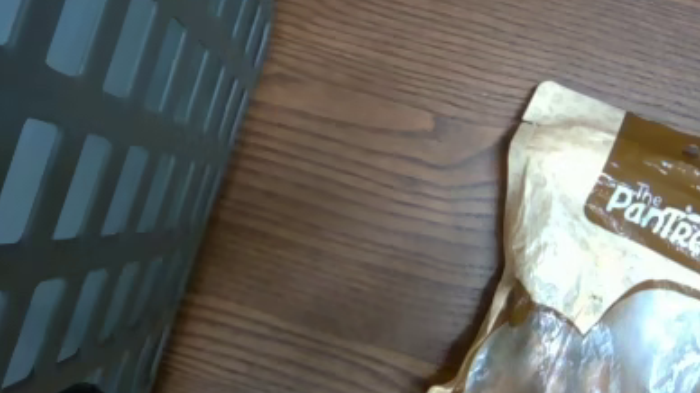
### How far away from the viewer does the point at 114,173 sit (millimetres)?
184 mm

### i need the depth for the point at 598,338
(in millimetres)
252 mm

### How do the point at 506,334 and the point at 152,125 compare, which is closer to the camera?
The point at 152,125

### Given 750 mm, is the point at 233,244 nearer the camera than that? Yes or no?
Yes

